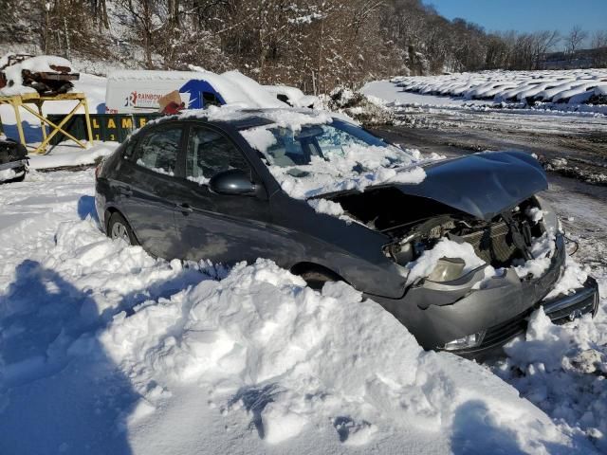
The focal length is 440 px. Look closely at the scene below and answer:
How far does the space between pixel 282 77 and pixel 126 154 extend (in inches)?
1154

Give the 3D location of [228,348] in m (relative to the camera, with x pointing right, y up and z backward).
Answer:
(-0.46, -0.73, -2.69)

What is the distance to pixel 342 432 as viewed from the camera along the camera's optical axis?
2.14 m

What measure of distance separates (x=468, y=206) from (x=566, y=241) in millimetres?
2734

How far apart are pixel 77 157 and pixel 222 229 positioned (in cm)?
1021

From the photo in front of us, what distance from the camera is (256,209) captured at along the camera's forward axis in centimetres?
330

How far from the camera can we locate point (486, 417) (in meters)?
2.17

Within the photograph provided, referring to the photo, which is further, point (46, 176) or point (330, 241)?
point (46, 176)

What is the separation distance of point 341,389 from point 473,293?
0.94 meters

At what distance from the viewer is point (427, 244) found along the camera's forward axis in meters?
2.84

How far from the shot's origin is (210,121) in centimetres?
383

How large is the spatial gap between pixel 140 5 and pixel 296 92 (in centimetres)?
2511

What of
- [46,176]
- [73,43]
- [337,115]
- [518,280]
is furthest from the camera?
[73,43]

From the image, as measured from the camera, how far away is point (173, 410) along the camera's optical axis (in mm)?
2318

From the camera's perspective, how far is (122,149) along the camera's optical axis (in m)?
4.89

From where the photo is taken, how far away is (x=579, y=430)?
88.3 inches

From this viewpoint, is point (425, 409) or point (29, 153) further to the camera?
point (29, 153)

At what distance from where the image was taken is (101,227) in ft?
18.2

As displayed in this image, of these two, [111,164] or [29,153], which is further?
[29,153]

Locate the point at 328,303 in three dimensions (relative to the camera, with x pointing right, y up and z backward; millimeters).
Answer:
(152, -462, -2689)

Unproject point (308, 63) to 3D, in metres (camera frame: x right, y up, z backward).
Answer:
(0.38, 11.95, -32.28)

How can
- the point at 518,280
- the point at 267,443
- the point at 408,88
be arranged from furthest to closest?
the point at 408,88
the point at 518,280
the point at 267,443

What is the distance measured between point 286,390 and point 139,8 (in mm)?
44113
